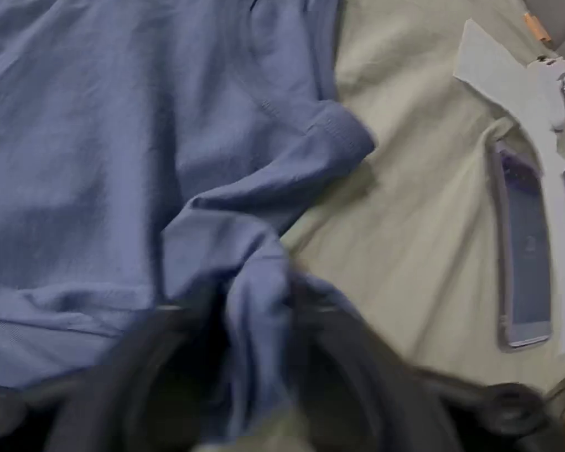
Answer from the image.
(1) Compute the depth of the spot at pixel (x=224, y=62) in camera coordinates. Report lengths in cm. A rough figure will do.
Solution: 16 cm.
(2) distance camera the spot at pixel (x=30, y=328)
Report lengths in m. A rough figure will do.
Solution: Roughly 0.10 m.
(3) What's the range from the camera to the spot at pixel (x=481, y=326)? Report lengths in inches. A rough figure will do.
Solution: Close to 7 in.
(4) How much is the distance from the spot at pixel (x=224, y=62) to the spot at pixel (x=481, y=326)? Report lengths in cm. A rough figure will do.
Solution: I'd say 23 cm.
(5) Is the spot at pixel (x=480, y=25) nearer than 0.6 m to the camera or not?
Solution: Yes
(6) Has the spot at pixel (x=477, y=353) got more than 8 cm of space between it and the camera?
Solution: Yes
